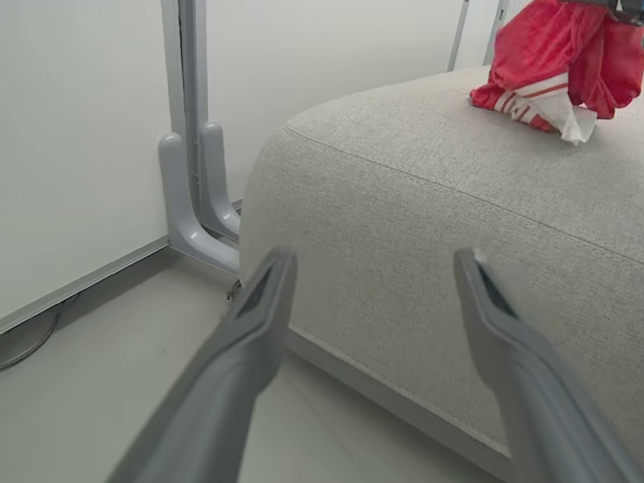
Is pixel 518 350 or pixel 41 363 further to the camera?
pixel 41 363

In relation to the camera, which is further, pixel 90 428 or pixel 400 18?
pixel 400 18

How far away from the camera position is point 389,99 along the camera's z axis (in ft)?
1.562

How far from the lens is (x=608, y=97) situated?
1.283ft

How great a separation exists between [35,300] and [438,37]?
123.8cm

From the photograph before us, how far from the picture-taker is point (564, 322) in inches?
11.53

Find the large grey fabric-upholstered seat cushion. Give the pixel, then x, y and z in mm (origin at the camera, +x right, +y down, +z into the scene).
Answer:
(529, 216), at (161, -19, 310)

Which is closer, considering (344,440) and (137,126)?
(344,440)

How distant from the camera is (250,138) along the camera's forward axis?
0.781 meters

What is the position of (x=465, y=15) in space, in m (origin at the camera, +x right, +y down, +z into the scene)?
(0.471, -0.756, 1.325)

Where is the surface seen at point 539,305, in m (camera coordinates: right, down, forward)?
(0.164, 0.049, 0.301)

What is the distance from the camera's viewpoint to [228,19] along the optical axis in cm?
63.9

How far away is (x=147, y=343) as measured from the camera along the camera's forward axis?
0.631 m

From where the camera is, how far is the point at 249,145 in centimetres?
78.5

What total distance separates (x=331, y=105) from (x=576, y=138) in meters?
0.263

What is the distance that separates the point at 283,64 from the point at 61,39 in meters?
0.375

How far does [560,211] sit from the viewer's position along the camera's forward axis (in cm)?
30.5

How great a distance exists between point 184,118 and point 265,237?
11.45 inches
